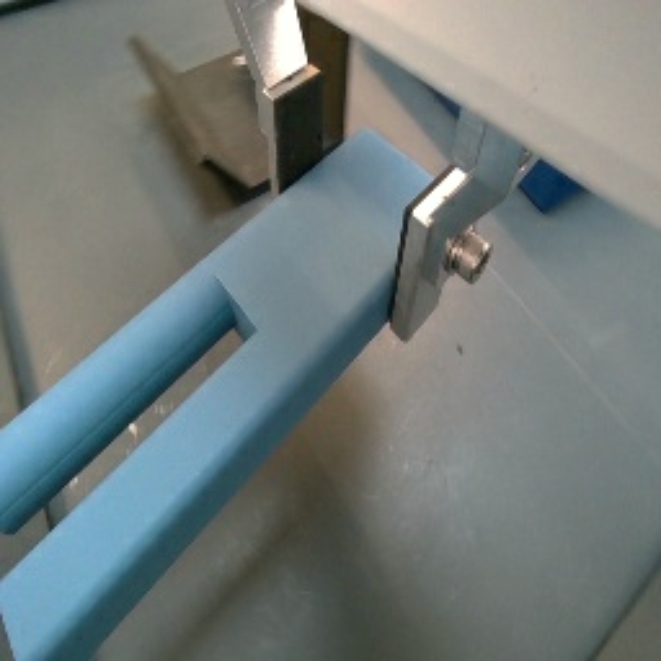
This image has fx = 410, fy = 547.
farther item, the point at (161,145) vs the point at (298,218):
the point at (161,145)
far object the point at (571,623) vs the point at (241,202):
the point at (241,202)
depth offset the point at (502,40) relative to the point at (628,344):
-16.6 centimeters
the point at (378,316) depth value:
13.3 centimeters
